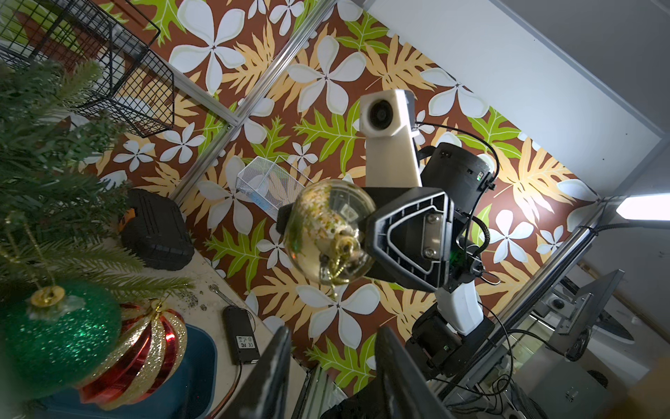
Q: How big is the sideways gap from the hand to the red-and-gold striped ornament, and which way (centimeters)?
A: 14.4 centimetres to the left
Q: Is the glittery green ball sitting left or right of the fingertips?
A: left
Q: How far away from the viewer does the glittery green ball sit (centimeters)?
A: 12.4 centimetres
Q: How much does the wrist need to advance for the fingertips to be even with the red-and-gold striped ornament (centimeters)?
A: 4.8 centimetres
